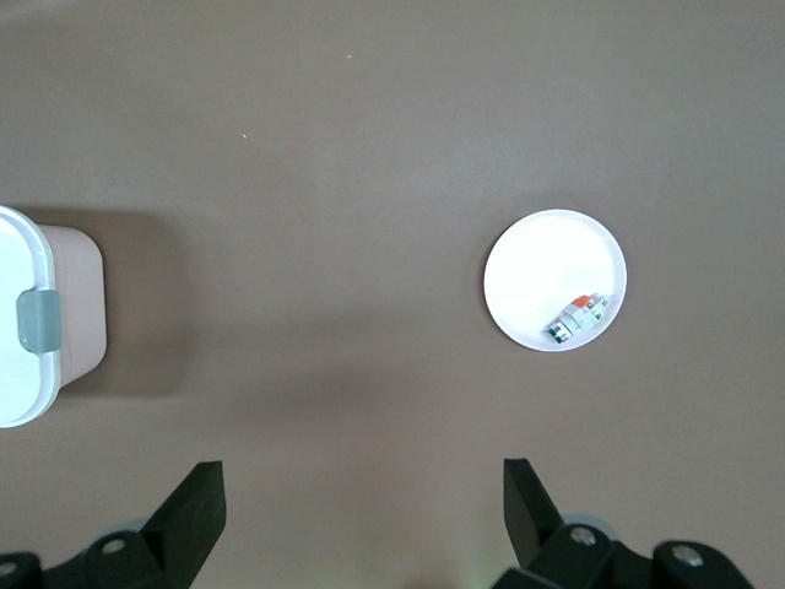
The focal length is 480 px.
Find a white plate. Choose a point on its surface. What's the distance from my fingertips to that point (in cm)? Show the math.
Where the fingertips would meet: at (364, 469), depth ≈ 16.4 cm
White plate: at (528, 264), depth ≈ 62.4 cm
Ahead = object depth − fingertip depth = 62.4 − 16.4 = 46.0 cm
Right of the fingertips ≈ 18.5 cm
Down from the fingertips ≈ -10.2 cm
Distance = √(ahead² + right² + down²) = √(46.0² + 18.5² + (-10.2)²) = 50.6 cm
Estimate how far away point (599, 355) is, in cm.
64.2
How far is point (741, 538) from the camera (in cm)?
67.2
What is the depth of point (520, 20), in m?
0.589
